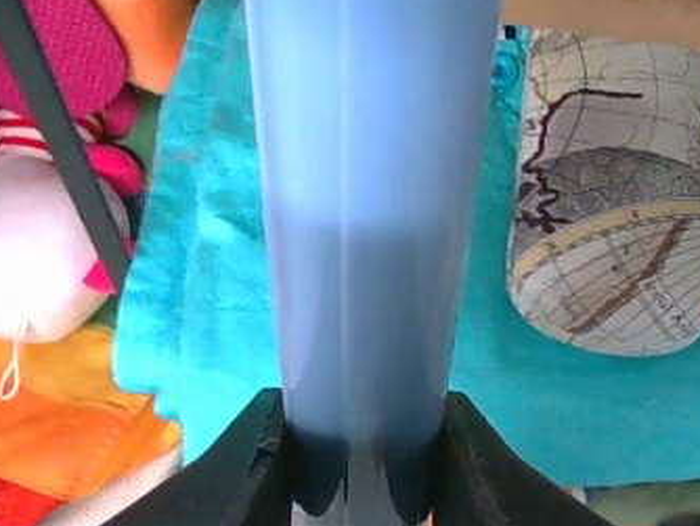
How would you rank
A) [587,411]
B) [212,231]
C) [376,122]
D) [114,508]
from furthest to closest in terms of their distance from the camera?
[114,508] > [212,231] > [587,411] > [376,122]

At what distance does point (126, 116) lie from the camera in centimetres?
53.2

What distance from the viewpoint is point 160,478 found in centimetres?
46.3

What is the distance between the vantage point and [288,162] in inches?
3.35

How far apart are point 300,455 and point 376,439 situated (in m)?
0.01

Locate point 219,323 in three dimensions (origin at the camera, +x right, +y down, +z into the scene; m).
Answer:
(-0.038, 0.018, 0.236)

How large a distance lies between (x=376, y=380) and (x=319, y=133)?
0.04 m

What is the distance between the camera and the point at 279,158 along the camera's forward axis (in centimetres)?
8.6

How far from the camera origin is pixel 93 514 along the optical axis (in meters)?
0.44

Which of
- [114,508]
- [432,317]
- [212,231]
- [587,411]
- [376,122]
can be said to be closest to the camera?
[376,122]

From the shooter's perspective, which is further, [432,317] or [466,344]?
[466,344]

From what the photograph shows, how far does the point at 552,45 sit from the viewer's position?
22.5 cm

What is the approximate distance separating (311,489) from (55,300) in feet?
1.24

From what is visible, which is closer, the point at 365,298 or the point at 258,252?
the point at 365,298

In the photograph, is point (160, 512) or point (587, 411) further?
point (587, 411)

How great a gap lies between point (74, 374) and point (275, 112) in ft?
1.43

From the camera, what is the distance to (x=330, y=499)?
122 millimetres

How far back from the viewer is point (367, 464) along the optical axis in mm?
114

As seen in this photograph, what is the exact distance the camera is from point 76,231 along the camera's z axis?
1.527 ft

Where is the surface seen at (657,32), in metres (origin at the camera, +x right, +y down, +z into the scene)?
(0.062, -0.047, 0.166)

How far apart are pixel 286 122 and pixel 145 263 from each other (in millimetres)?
200

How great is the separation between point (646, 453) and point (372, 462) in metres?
0.14

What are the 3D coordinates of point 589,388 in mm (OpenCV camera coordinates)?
(65, 34, 220)
